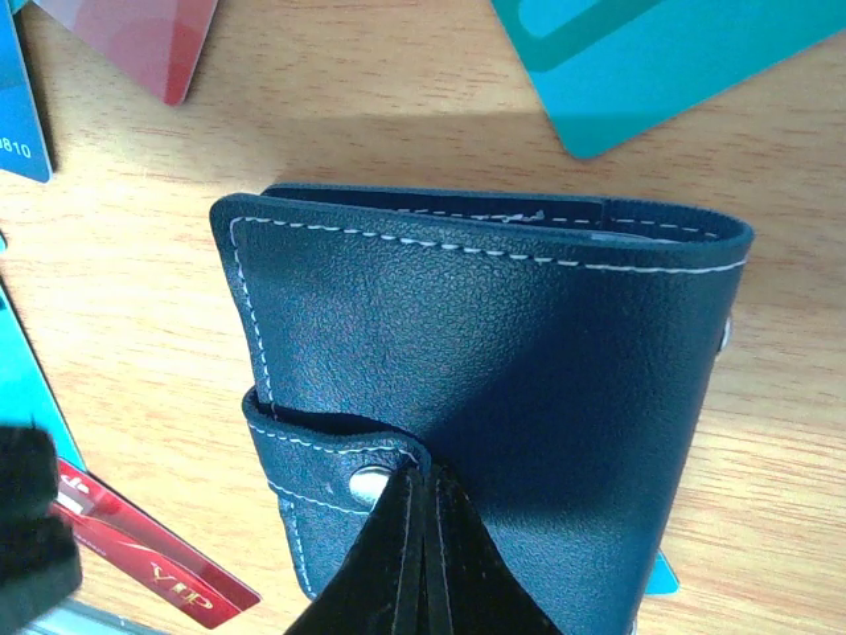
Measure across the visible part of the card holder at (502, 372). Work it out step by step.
Physical size ≈ 8.1 cm
Edges: (242, 409), (699, 409)
Size in the image = 699 − 242 = 457 px
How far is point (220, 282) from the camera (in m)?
0.11
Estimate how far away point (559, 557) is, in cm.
9.1
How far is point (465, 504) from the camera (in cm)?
7.7
